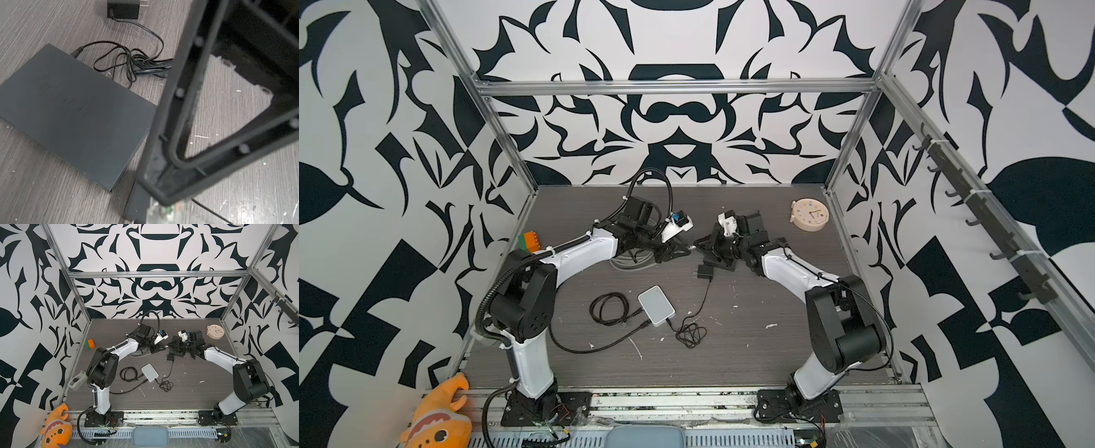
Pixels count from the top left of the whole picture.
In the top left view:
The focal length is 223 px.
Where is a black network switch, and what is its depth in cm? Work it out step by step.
Position in the image: (70, 113)
Endpoints: (46, 149), (97, 72)
Span in pixels = √((97 - 46)² + (149 - 72)²) = 92 px
Actual span ≈ 10.2 cm
Distance = focal length · actual span / span in pixels = 223 · 10.2 / 92 = 24.7 cm
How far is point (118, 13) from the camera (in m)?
0.341
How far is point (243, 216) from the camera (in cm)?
23.1
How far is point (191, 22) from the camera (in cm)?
6.9
